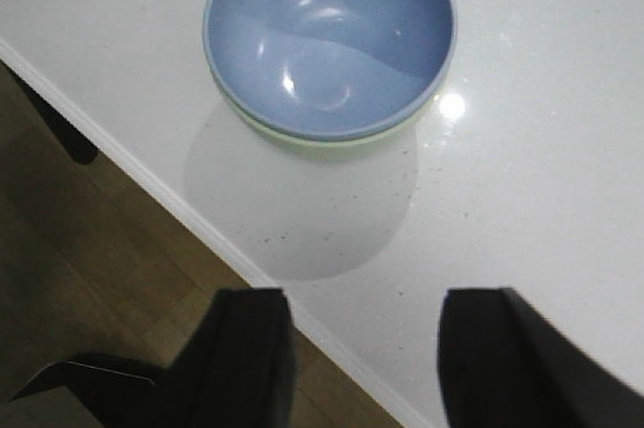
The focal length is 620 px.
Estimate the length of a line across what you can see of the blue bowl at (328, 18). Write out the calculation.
Actual span ≈ 13.4 cm
Edge pixels: (204, 31), (454, 31)
Apparent span = 454 − 204 = 250 px
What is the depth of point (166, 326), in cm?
108.7
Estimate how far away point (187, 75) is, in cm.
40.0
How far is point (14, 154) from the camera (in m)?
1.226
